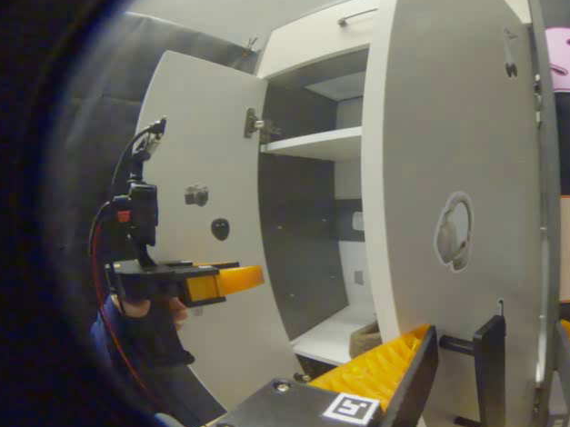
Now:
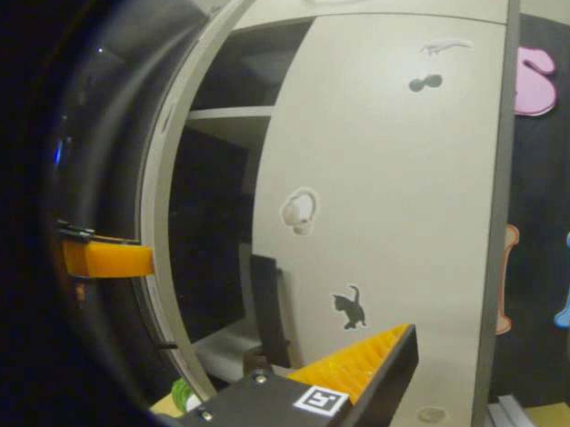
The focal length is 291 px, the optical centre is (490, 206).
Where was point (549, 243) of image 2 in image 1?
out of view
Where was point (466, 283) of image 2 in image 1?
[534, 257]
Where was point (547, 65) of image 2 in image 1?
out of view
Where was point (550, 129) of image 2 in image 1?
out of view
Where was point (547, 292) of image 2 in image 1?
out of view
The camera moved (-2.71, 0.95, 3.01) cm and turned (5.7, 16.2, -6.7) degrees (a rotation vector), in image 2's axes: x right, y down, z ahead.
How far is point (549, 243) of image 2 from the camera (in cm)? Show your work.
Same point in image 1: out of view, so can't triangulate
Estimated depth ≈ 67.0 cm
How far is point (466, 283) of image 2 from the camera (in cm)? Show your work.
Same point in image 1: (534, 257)
Lens distortion: too large to triangulate
Estimated depth ≈ 28.3 cm
